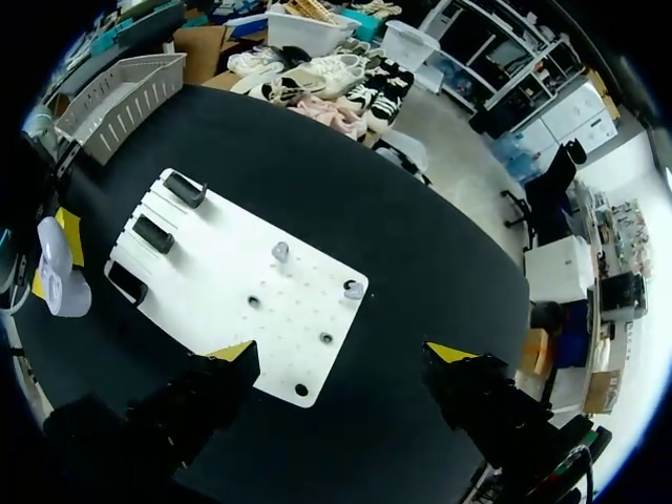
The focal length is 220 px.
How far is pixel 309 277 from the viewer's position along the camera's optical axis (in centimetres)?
22.7

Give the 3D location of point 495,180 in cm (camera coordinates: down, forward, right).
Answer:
(-86.8, 177.3, 160.0)

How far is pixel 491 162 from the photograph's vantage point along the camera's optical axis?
186.2 centimetres

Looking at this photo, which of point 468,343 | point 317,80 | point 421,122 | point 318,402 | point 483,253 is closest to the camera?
point 318,402

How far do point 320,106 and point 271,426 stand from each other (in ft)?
2.403

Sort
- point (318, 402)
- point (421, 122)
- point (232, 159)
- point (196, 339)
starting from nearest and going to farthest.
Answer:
point (196, 339), point (318, 402), point (232, 159), point (421, 122)

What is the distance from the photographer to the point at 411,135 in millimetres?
1496

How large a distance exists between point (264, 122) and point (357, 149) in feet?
0.488

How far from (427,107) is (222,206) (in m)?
2.409

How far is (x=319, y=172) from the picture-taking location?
0.889 ft

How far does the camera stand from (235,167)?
0.239 meters

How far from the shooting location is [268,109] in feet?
0.907

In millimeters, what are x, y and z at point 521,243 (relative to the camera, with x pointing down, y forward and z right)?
(-205, 1659, 1794)

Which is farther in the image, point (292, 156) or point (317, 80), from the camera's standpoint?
point (317, 80)

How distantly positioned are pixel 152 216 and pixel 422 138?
1.899m

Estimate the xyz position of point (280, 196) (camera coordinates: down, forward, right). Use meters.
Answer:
(-0.079, 0.248, -0.071)

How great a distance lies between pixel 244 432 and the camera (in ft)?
0.565

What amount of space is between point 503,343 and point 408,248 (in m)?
0.267

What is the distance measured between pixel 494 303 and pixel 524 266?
1.959 meters

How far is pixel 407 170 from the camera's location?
1032mm

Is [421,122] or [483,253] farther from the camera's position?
[421,122]

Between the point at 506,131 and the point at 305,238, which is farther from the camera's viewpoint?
the point at 506,131

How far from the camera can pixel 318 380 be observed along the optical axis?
20.4 centimetres
